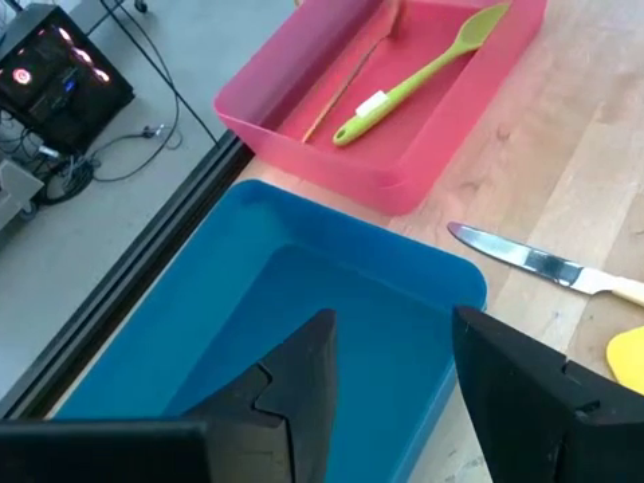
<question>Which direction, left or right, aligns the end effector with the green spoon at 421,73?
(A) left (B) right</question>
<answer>(B)</answer>
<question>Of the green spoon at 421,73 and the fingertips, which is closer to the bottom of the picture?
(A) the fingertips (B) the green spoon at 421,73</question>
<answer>(A)</answer>
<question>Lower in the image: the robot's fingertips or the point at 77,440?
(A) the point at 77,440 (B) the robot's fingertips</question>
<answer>(A)</answer>
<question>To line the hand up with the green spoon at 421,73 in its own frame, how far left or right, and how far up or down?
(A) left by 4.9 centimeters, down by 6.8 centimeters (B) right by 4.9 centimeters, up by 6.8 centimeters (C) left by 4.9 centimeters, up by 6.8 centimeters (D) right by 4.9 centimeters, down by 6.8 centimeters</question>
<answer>(B)</answer>
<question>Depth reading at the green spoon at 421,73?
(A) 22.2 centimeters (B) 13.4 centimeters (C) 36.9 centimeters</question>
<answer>(C)</answer>
